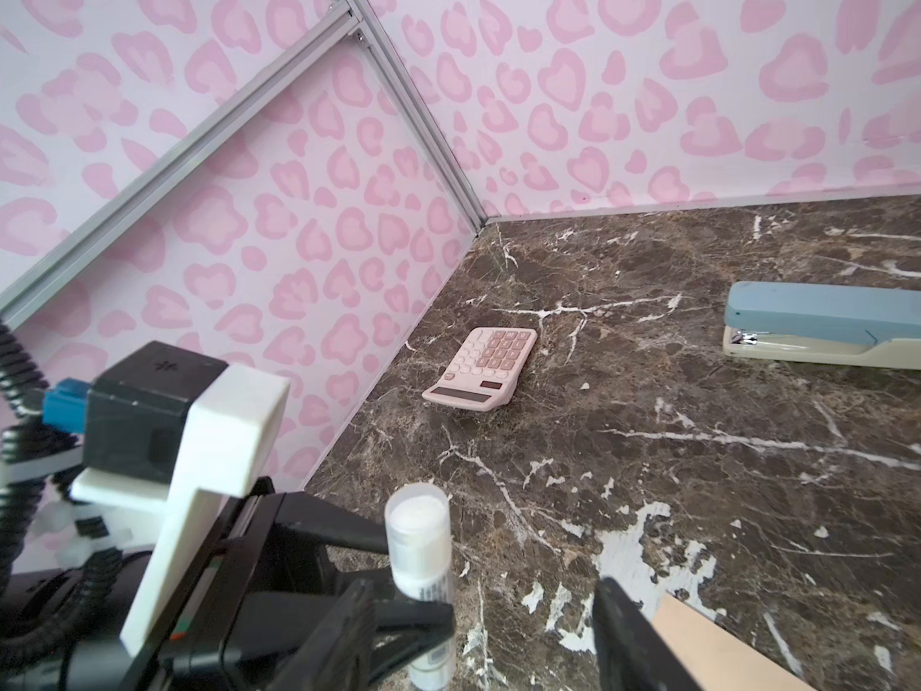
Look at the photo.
Is the gripper pointing at the white tube tightly enough, meaning within 0.02 m? (Y/N)
N
How far are the fingers' ends from the pink calculator? I need it in m. A rough figure will do.
0.42
How far away does the white tube sit from the point where this was shot? I need it in m. A rough figure will do.
0.15
